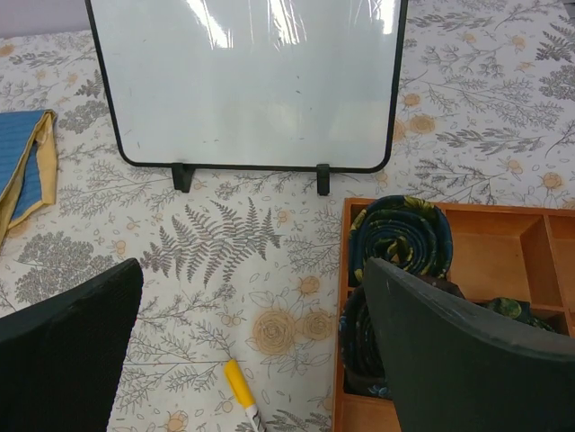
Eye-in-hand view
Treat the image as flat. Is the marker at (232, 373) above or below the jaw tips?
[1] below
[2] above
[1]
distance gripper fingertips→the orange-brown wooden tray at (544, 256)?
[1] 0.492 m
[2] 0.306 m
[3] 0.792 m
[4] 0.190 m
[2]
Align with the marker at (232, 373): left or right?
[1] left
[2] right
[1]
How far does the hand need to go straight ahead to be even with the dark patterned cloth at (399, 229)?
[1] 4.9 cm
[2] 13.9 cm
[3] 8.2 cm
[2]
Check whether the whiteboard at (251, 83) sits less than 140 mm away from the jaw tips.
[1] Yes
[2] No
[2]
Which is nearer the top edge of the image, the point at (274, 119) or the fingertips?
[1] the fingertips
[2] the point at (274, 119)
[2]
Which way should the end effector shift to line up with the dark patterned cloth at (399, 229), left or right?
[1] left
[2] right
[2]
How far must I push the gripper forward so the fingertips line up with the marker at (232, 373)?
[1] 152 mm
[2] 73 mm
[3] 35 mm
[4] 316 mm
[3]
